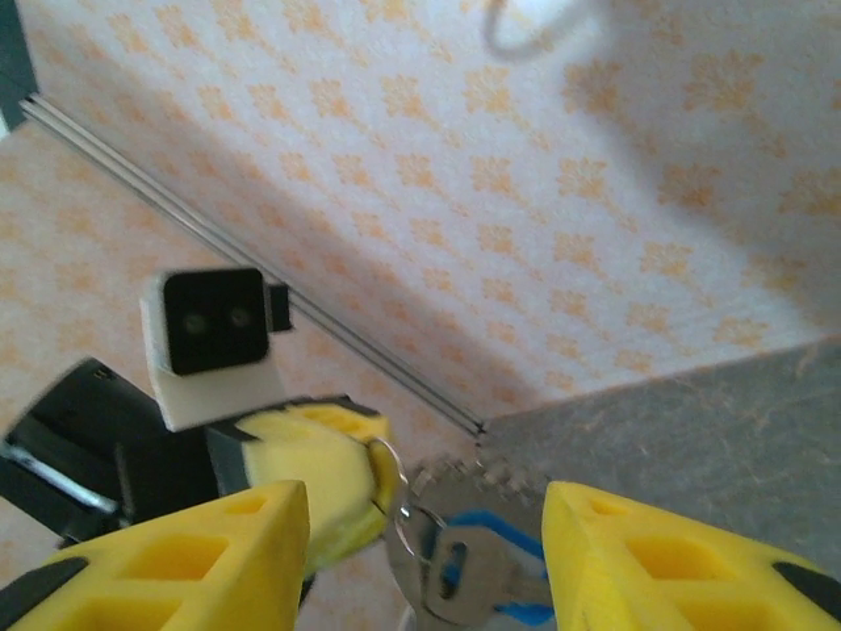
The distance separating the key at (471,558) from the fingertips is 0.060 metres.
